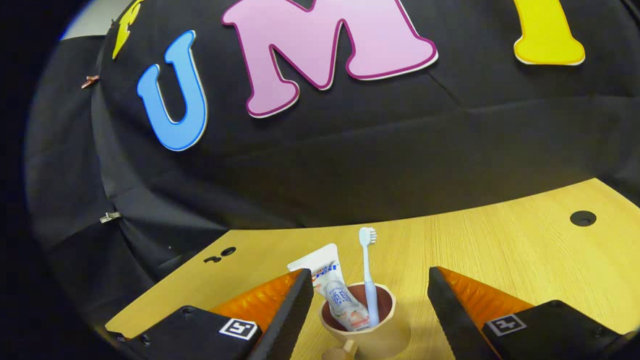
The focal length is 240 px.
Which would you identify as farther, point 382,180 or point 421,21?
point 382,180

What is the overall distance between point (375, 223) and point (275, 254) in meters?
0.25

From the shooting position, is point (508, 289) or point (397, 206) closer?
point (508, 289)

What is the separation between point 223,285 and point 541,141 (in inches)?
28.66

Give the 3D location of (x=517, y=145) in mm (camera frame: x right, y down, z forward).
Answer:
(346, -66, 299)

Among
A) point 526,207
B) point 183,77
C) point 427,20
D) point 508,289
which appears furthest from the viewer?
point 183,77

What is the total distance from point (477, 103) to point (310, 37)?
31.2 centimetres

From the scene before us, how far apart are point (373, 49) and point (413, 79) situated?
8.6 cm

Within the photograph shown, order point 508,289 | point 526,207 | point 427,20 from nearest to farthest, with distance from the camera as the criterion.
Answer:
point 508,289 → point 427,20 → point 526,207

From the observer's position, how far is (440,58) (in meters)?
0.28

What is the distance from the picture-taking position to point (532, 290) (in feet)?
0.51

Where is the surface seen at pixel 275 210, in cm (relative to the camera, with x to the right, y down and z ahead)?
(-11.9, 8.9, 60.2)

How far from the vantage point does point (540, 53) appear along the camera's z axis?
198mm

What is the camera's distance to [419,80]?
31.4cm

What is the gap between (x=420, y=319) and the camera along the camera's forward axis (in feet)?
0.70

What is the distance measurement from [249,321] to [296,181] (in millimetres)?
436

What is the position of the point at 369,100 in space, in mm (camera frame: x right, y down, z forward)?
(80, -151, 361)

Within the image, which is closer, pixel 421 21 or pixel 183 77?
pixel 421 21

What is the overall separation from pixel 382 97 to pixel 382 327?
361mm

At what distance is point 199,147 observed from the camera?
0.55m

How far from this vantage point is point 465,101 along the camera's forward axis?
0.996ft

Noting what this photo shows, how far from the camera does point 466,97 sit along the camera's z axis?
299mm

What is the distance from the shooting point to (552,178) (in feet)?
0.94
